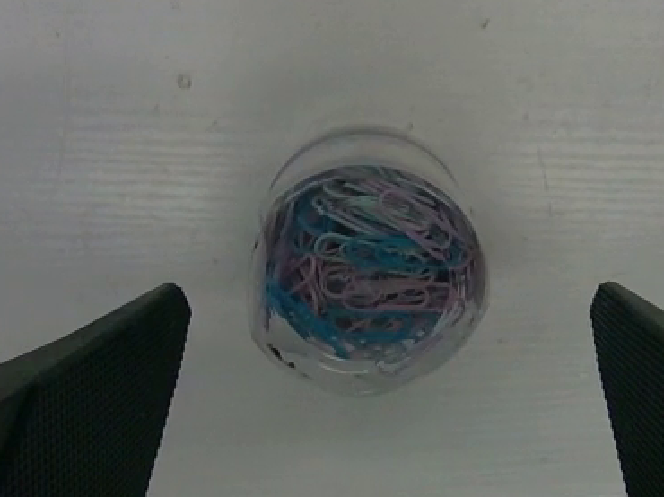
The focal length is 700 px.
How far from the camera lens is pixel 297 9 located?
0.19 metres

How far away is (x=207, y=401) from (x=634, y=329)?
151 millimetres

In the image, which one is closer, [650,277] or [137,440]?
[137,440]

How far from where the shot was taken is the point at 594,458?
232 millimetres

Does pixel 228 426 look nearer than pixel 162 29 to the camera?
No

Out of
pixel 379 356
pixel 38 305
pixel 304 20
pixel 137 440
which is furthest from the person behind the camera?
pixel 38 305

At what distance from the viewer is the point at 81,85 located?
0.669 ft

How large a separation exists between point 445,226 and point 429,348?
0.03 m

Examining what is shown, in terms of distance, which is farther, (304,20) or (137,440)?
(304,20)

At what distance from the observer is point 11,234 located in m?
0.22

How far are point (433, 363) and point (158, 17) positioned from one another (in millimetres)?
120

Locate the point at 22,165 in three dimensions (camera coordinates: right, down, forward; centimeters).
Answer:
(-8.8, -2.4, 21.2)

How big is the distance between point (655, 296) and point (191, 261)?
0.479 feet

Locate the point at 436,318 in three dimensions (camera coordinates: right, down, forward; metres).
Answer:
(0.025, 0.017, 0.167)

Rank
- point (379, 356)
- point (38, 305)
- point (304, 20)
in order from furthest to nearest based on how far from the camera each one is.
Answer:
point (38, 305) > point (304, 20) > point (379, 356)

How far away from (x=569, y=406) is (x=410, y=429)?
54mm

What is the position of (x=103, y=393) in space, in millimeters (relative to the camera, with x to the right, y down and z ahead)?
(-37, 24, 121)

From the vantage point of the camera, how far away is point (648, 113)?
19.6cm

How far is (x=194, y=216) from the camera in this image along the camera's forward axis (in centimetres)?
21.4

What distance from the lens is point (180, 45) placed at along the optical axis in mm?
199

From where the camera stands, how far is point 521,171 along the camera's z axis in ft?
0.67

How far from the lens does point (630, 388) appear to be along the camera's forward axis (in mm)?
122

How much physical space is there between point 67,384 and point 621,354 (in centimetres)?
9.5
